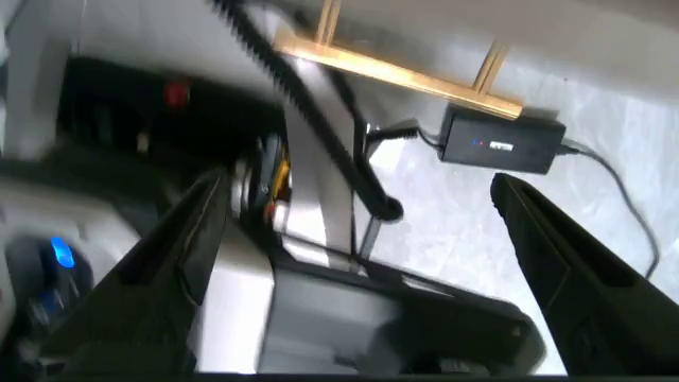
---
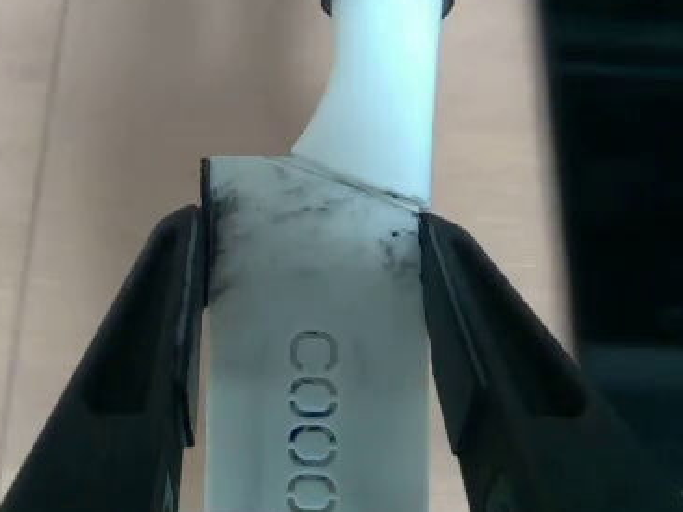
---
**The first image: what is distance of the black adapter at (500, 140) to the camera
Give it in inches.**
approx. 26.9 inches

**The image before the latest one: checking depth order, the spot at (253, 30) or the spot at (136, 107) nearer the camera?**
the spot at (253, 30)

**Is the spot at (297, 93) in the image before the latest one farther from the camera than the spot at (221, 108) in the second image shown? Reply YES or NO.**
YES

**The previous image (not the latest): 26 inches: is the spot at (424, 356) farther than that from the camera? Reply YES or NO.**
NO

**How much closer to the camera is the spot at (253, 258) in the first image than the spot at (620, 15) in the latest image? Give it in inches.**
2.6 inches

